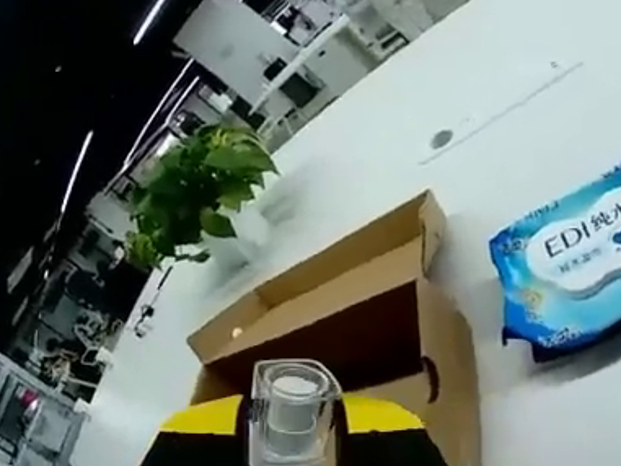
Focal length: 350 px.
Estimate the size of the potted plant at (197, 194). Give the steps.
Physical size: about 36.6 cm
Endpoints: (143, 266), (248, 130)
Size in the image = sqrt((248 - 143)^2 + (266 - 130)^2) = 172 px
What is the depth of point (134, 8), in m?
3.077
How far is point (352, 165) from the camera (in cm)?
62.9
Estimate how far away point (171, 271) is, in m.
1.393
